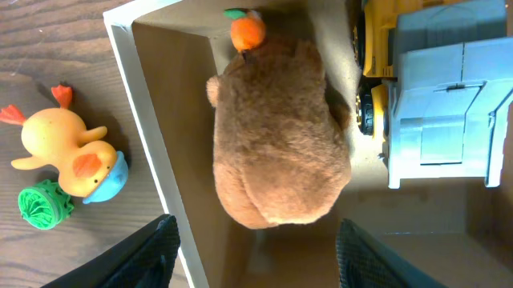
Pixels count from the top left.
Query: What's the fingertip-to-target distance if the target is the orange duck toy at (62, 145)?
Result: 0.206 m.
Query: How far are the fingers' ends from the green round toy at (45, 204)?
Result: 0.287 m.
